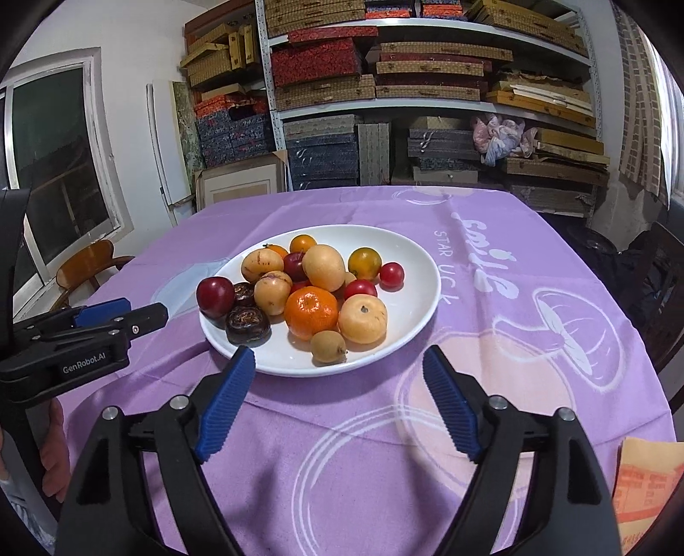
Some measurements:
Prompt: What's the distance to the white plate seen at (424, 308) from the camera position? Roughly is fine. Say it as you would aloud.
Response: Twenty-two centimetres

Prompt: What distance separates the dark red plum seen at (215, 296) from the camera? Roughly is fine. Say it as you would aloud.
Response: Twenty-three centimetres

Prompt: Find the distance between the spot at pixel (300, 197) and the camera. Roughly is fine. Say it as you would aloud.
Response: Sixty-seven centimetres

